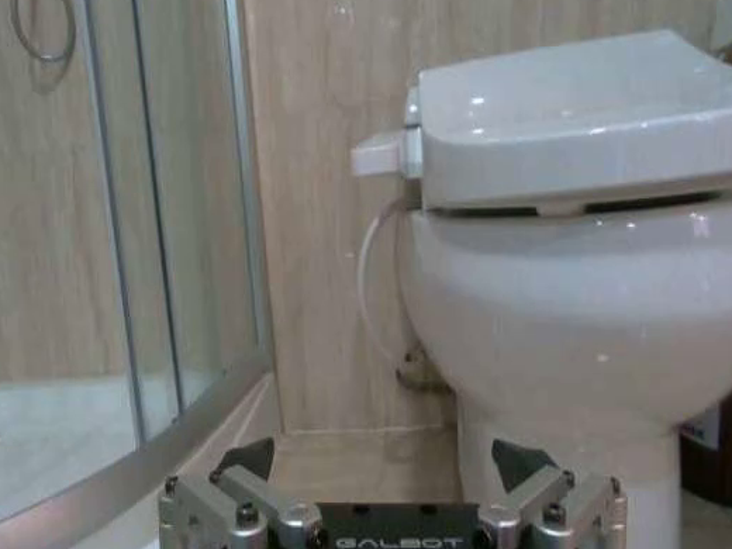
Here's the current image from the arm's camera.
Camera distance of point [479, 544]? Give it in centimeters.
around 12.9 centimeters
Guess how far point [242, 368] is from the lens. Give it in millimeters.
around 1031 millimeters
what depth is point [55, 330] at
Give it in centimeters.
around 116.8 centimeters
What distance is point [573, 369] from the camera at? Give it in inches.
around 16.1 inches
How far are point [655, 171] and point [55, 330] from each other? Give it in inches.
around 52.0 inches
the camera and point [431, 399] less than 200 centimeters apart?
yes
